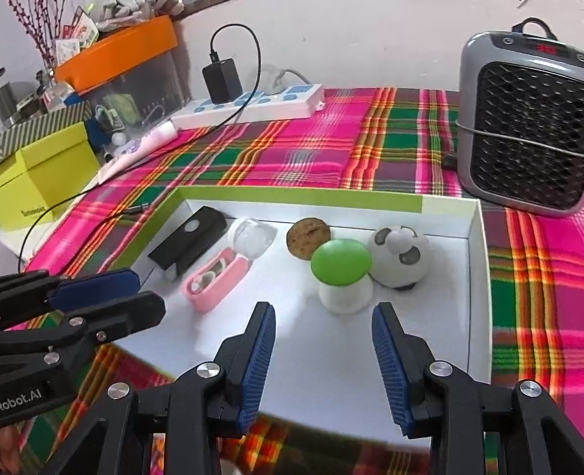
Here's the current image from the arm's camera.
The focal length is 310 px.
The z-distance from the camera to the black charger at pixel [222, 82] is 0.419 meters.
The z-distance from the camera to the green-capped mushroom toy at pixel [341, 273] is 0.160 meters.
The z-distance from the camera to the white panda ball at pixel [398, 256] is 0.172 meters.
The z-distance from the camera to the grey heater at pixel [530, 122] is 0.146 meters.
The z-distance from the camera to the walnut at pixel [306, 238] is 0.197 meters.
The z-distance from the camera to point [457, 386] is 0.066 meters.
